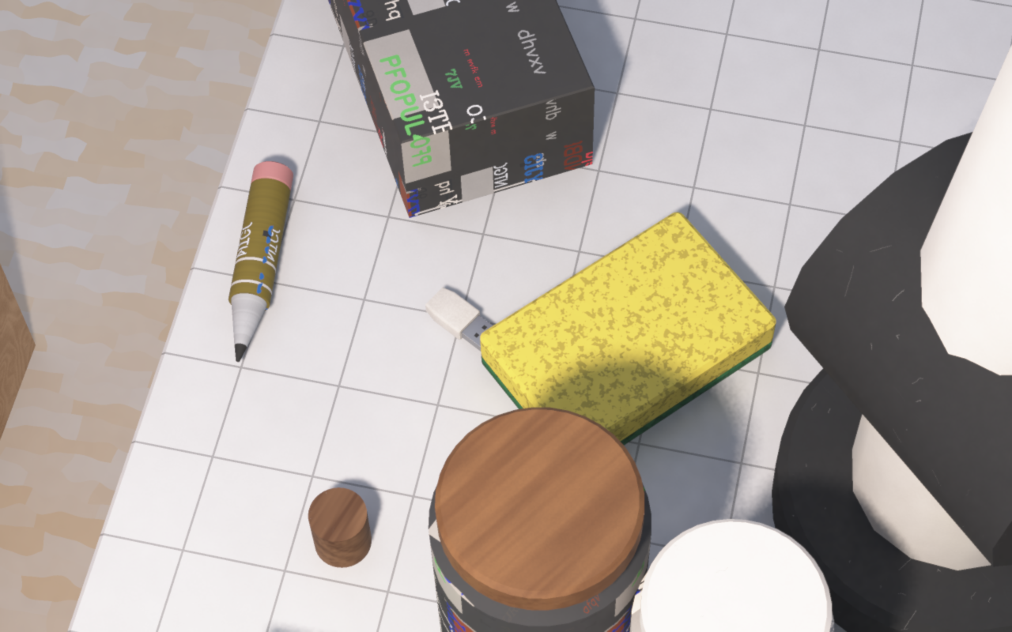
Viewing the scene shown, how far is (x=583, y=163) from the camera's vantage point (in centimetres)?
101.3

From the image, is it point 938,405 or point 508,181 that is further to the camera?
point 508,181

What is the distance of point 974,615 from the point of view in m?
0.867

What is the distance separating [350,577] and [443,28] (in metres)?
0.251

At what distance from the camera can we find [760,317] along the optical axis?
0.948m

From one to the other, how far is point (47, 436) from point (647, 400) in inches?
33.87

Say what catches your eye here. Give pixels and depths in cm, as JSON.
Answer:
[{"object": "marker", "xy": [258, 250], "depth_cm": 97.6}, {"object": "sponge", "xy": [632, 332], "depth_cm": 94.5}]

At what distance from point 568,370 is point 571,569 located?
7.43 inches

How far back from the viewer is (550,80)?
964 millimetres

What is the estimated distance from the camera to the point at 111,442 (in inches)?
66.01

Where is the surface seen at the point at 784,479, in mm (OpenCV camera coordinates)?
(115, 68, 900)

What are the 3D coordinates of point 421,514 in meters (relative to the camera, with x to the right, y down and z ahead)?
(-0.036, 0.085, 0.931)

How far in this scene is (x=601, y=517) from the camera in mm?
769

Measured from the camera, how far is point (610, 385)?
0.933m

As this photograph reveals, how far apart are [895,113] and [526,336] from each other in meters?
0.221

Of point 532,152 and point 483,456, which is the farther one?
point 532,152

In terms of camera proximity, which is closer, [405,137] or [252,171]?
[405,137]

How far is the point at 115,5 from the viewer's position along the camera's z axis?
188.2cm
